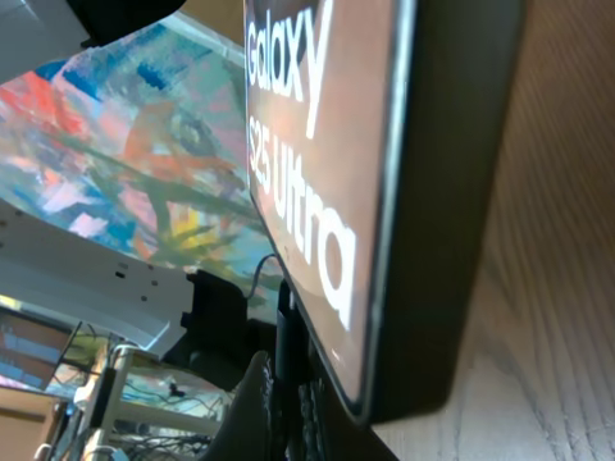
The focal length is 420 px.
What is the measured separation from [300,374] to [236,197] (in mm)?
1068

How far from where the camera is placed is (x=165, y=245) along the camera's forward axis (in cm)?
132.8

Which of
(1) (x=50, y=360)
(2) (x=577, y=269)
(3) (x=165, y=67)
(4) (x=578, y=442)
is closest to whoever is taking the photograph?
(4) (x=578, y=442)

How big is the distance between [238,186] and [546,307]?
90.0 centimetres

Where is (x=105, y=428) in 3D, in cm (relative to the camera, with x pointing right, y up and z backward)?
(-67.8, -66.5, -134.4)

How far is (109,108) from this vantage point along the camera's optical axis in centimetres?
90.6

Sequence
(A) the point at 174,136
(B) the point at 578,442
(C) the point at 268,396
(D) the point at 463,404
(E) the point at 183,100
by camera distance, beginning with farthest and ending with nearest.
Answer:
(A) the point at 174,136
(E) the point at 183,100
(D) the point at 463,404
(B) the point at 578,442
(C) the point at 268,396

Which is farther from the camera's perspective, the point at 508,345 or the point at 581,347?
the point at 508,345

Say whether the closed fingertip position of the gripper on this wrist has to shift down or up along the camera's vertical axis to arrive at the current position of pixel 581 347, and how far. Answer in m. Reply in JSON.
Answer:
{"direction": "down", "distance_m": 0.032}

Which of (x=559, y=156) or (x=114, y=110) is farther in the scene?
(x=114, y=110)

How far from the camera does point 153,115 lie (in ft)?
3.025

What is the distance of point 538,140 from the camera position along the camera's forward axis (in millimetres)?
320

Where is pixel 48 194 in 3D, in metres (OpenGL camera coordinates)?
(-0.755, 0.107, -1.151)

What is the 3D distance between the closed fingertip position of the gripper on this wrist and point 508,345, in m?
0.239

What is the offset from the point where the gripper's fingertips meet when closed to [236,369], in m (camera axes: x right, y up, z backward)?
(-0.057, -0.090, -0.273)

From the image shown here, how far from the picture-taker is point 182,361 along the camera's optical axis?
0.353 m

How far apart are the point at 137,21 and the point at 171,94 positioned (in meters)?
0.757

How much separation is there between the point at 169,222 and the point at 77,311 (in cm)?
96.1

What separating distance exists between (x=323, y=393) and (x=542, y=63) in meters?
0.363

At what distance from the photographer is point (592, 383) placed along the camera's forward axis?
0.775 feet

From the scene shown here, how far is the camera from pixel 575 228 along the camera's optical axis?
27.3cm

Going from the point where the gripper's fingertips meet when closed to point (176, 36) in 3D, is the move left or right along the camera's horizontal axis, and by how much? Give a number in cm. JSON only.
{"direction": "left", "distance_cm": 24.5}

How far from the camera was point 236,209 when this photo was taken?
117.1 centimetres

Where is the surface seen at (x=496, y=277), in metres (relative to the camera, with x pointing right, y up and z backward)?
(0.136, -0.034, -0.309)

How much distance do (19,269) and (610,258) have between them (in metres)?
0.378

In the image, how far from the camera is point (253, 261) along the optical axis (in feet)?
4.529

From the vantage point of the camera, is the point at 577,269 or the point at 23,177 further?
the point at 23,177
